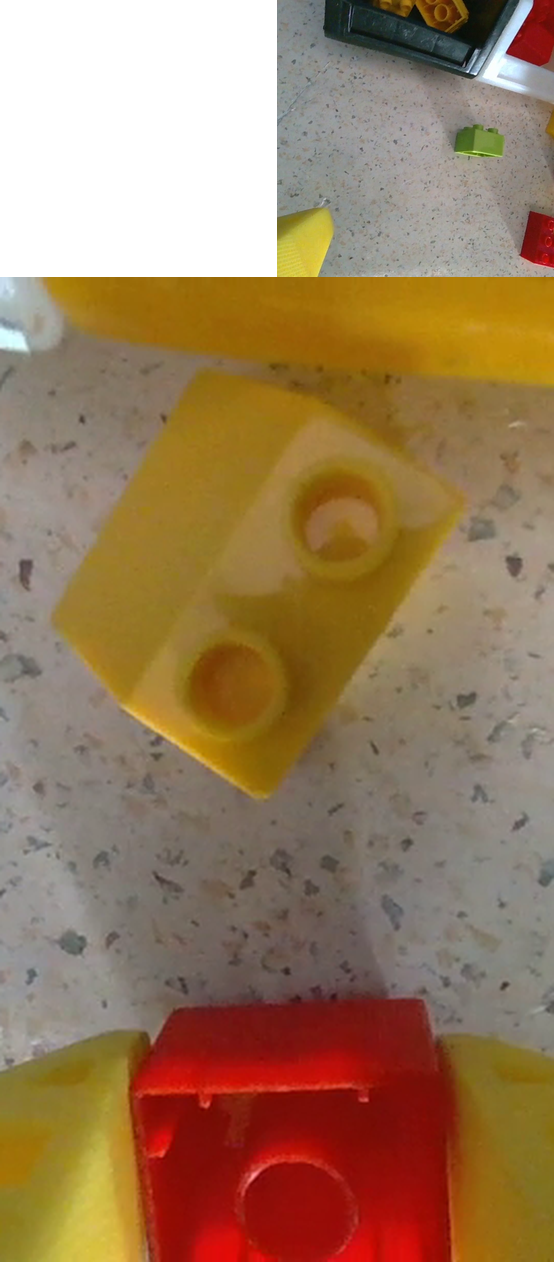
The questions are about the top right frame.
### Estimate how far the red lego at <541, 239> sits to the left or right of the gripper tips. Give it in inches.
3.9 in to the right

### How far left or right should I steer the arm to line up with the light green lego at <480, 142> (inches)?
1.2 in to the right

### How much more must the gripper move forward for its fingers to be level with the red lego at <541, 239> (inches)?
Approximately 3.4 in

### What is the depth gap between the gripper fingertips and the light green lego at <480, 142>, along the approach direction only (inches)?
Approximately 3.9 in

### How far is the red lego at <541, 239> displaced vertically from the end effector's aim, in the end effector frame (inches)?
4.7 in down

